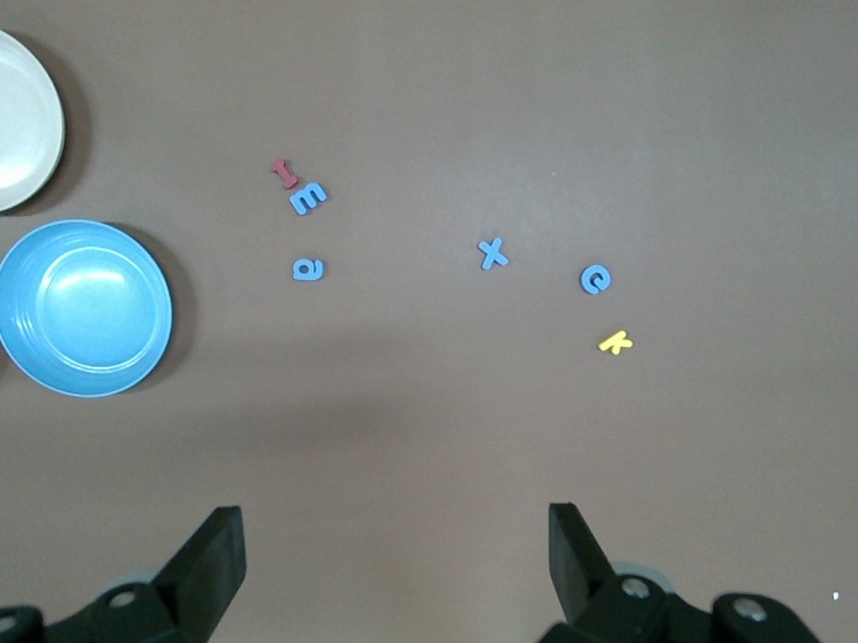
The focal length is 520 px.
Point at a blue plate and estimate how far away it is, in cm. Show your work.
Pixel: (85, 294)
Opposite edges: (85, 221), (85, 395)
Apparent size = 395 - 221 = 174 px
Physical size: about 19.4 cm
Distance = focal length * physical size / apparent size = 520 * 19.4 / 174 = 58.0 cm
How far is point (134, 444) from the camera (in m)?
0.61
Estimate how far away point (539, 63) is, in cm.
55.4
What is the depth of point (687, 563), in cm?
62.5
